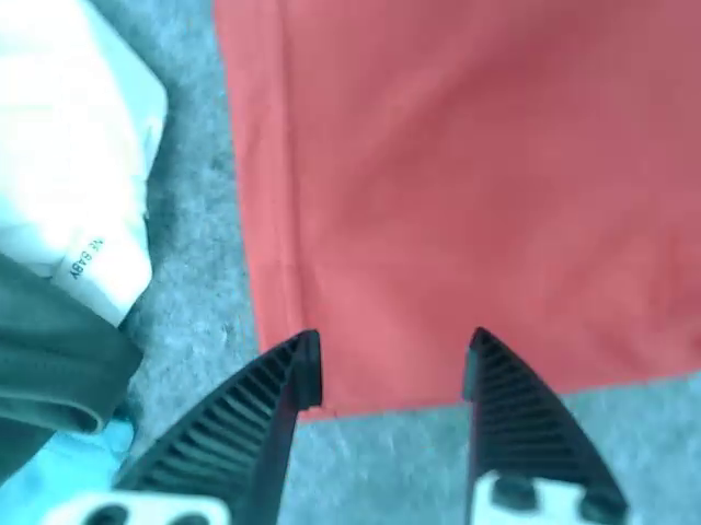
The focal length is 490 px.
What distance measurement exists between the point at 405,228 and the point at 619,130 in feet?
0.262

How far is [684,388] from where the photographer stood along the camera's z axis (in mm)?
197

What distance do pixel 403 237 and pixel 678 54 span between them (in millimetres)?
110

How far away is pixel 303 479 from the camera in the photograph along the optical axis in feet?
0.659

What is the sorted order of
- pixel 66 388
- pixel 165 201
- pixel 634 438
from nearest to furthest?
pixel 66 388 → pixel 165 201 → pixel 634 438

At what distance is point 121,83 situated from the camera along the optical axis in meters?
0.143

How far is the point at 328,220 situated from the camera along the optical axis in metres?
0.175

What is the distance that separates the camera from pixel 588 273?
0.183m

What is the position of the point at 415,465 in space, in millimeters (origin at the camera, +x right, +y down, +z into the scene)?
(27, 82, 201)

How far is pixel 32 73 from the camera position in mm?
147

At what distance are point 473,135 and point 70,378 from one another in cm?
15.1

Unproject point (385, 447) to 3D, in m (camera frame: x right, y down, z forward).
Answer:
(0.014, 0.074, 0.198)

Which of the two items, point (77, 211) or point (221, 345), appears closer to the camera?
point (77, 211)

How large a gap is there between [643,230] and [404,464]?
127 millimetres

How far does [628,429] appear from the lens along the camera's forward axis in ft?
0.659

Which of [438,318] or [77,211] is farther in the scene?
[438,318]

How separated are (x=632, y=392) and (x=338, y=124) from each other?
0.154 metres

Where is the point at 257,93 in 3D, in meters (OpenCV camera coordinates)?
(-0.030, -0.056, 0.163)

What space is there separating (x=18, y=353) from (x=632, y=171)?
20.7 centimetres

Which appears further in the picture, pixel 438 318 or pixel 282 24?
pixel 438 318

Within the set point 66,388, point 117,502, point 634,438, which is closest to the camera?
point 117,502

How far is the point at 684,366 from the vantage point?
19.4 cm

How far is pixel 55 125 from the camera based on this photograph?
149 mm
